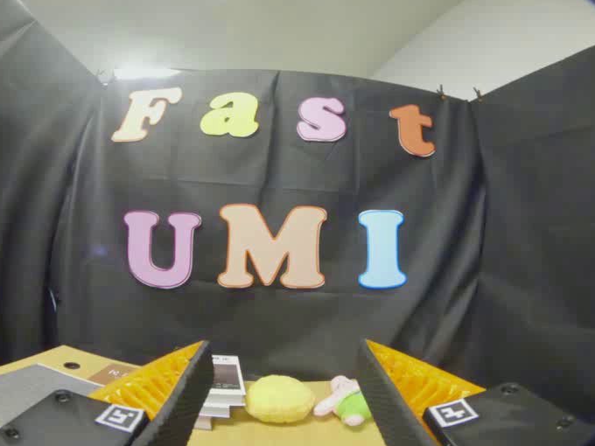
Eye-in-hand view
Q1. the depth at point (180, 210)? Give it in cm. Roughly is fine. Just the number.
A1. 105

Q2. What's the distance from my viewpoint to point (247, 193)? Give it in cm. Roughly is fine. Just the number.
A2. 107

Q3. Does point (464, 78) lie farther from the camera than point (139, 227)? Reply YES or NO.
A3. YES

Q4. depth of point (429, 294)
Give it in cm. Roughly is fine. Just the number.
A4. 99

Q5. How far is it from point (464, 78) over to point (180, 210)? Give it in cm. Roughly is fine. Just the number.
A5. 169

